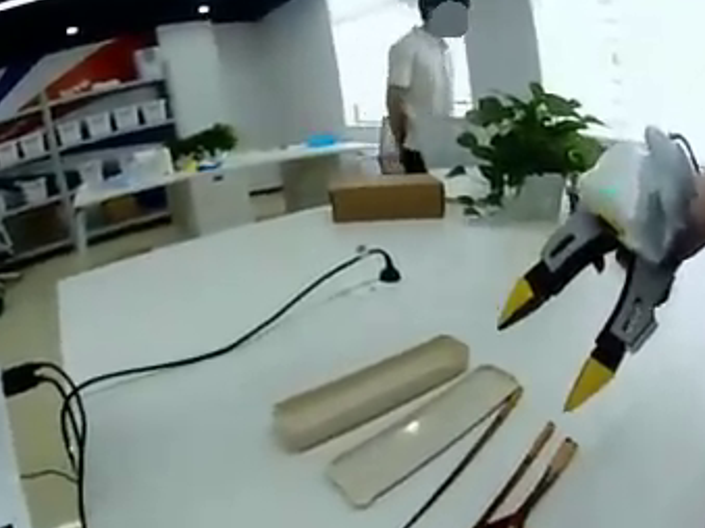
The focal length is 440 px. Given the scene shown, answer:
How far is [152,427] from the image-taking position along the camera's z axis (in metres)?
0.404

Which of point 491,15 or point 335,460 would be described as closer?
point 335,460

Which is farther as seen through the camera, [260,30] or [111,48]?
[260,30]

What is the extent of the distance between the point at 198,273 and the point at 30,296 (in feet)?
11.773

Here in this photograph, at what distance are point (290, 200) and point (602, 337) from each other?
3734 mm

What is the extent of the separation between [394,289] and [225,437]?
15.57 inches

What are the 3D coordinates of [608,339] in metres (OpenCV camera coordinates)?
(0.192, 0.044, 0.282)

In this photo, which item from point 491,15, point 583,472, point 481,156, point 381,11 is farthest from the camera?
point 381,11

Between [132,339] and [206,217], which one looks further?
[206,217]

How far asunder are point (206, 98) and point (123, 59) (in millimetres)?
1260

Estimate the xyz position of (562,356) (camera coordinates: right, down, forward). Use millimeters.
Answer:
(273, 102, 507)

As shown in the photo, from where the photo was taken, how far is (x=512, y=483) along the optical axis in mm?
325

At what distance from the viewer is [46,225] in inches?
174.85

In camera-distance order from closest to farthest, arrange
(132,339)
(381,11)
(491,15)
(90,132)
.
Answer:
1. (132,339)
2. (491,15)
3. (381,11)
4. (90,132)

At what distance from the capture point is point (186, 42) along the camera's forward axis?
5027 mm

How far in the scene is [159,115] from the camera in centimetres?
493.4

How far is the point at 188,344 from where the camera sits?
57.6 centimetres

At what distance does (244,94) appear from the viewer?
5.589 meters

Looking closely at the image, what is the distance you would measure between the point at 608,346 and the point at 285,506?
282mm

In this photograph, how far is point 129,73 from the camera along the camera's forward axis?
190.53 inches

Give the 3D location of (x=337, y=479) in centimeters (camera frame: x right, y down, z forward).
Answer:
(-0.7, 17.8, 33.7)

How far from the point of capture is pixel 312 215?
1238 millimetres

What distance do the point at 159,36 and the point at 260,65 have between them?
1.453m
